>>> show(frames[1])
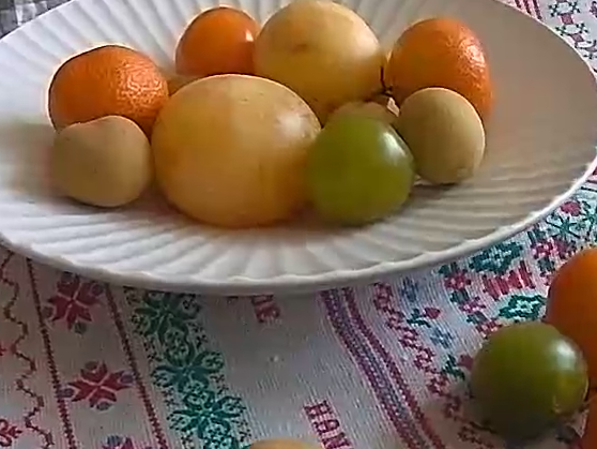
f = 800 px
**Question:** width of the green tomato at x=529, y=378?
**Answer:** 2.8 cm

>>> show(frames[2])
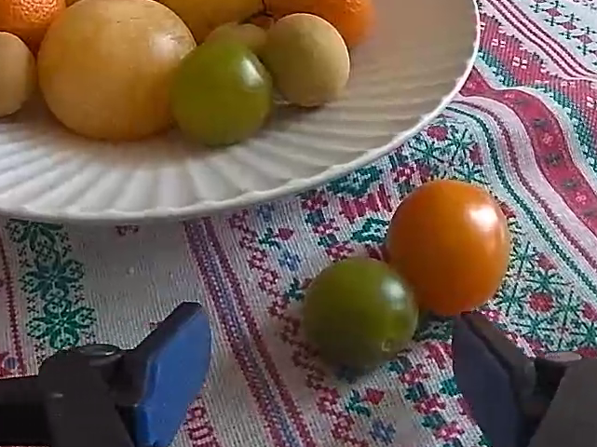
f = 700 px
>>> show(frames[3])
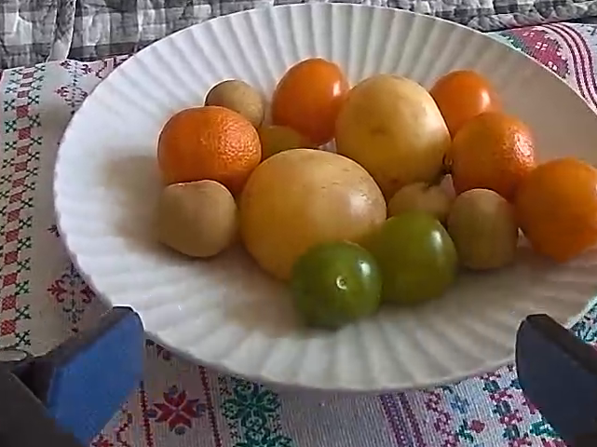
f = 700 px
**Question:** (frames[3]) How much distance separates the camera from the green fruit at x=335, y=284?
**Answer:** 20.0 cm

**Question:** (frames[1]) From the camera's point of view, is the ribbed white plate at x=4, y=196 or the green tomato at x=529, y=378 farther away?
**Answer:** the ribbed white plate

